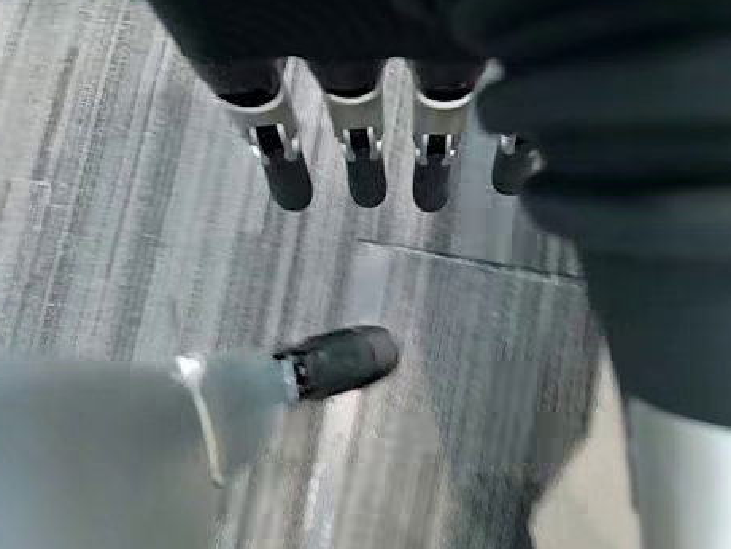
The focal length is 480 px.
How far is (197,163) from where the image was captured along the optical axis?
0.612m

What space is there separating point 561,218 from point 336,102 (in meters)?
0.096

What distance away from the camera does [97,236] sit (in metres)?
0.607

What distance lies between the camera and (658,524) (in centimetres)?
6.0

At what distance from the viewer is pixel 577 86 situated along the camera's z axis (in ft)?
0.157

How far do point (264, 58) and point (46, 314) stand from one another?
2.065ft

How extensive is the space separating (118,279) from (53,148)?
184mm

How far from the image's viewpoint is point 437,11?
62 millimetres

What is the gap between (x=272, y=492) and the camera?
1.785ft

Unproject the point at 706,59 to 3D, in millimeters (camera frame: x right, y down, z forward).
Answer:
(32, -20, 42)

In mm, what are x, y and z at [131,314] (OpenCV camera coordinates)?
(-278, 46, 598)

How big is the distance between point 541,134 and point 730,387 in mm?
35

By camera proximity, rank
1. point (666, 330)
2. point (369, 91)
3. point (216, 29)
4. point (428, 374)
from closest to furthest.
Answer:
point (666, 330) → point (216, 29) → point (369, 91) → point (428, 374)

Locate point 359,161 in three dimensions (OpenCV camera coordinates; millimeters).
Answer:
(-2, -41, 172)

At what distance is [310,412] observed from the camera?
0.545 m

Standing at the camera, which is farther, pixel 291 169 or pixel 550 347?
pixel 550 347

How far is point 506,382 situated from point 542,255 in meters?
0.168

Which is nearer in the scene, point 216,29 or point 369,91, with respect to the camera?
point 216,29

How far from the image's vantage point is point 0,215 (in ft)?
1.997

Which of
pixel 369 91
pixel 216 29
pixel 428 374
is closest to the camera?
pixel 216 29

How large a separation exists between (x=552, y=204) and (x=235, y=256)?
576 mm

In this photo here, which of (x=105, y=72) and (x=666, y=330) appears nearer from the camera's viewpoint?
(x=666, y=330)

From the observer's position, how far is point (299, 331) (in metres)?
0.601
